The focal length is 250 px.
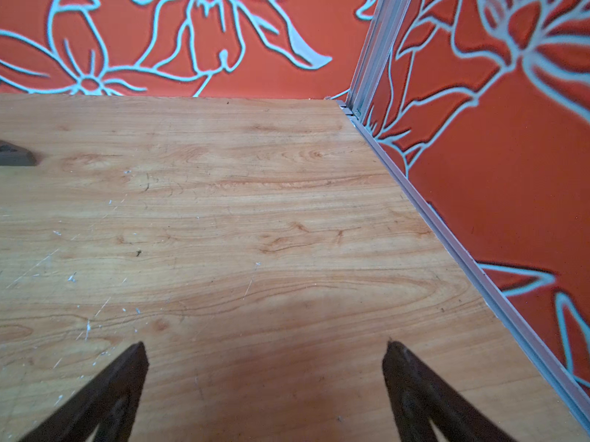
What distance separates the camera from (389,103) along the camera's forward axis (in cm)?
44.0

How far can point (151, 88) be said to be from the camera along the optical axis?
1.243 ft

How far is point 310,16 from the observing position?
0.382 meters

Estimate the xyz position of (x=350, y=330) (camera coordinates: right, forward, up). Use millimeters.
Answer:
(39, 191, -75)

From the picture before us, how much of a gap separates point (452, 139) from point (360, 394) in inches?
12.25

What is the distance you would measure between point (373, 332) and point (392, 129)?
13.78 inches

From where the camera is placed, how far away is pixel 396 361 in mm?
93

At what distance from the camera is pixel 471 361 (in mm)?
197

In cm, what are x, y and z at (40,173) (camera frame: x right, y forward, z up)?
(-26.1, 22.1, 4.5)

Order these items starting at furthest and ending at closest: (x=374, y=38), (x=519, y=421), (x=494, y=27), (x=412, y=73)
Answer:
1. (x=374, y=38)
2. (x=412, y=73)
3. (x=494, y=27)
4. (x=519, y=421)

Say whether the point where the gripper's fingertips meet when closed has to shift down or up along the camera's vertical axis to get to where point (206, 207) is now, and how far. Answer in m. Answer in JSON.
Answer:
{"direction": "up", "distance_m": 0.061}

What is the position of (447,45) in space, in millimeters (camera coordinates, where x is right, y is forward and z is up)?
(192, 336, 211)

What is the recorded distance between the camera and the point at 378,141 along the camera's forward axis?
47.6 centimetres

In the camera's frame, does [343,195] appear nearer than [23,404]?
No

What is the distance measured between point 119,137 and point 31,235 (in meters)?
0.146

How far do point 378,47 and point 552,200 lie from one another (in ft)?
1.057

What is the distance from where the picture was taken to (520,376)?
0.648 ft

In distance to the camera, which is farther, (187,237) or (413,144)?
(413,144)

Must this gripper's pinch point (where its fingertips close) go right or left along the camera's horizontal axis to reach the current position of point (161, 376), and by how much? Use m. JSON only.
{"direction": "left", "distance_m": 0.070}

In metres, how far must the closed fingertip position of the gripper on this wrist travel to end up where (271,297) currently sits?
0.099

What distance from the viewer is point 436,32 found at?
349mm

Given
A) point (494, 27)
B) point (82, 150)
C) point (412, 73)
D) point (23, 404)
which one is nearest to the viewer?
point (23, 404)

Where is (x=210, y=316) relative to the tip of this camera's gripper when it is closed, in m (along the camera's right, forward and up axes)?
(-0.049, 0.080, -0.017)

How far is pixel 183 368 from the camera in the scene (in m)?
0.151

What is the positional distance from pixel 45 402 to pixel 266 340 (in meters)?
0.130

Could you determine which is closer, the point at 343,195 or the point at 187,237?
the point at 187,237
